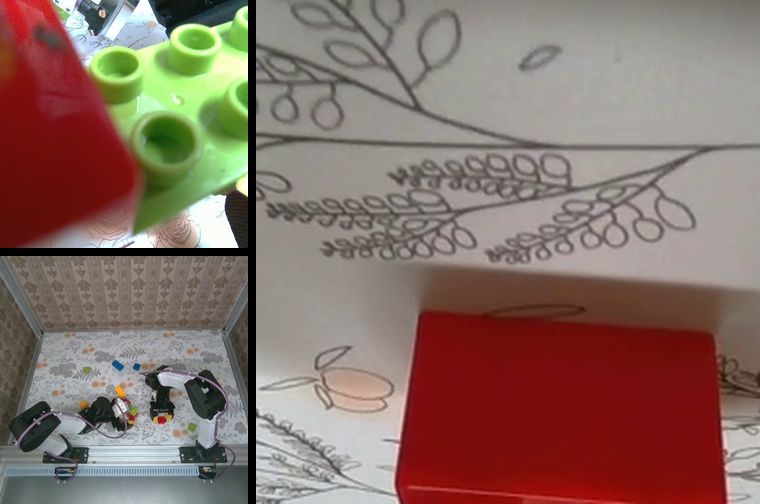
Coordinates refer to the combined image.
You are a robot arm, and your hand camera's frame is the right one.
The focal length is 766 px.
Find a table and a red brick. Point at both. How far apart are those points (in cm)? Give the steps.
Table: pixel (448, 34), depth ≈ 5.0 cm
Red brick: pixel (561, 434), depth ≈ 7.6 cm
Difference in the image plane ≈ 3.2 cm
Depth difference = 7.6 - 5.0 = 2.6 cm
Total distance = sqrt(difference in the image plane^2 + depth difference^2) = sqrt(3.2^2 + 2.6^2) = 4.1 cm
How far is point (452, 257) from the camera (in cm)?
7.2
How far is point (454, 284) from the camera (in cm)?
7.6
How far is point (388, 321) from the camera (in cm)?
8.4
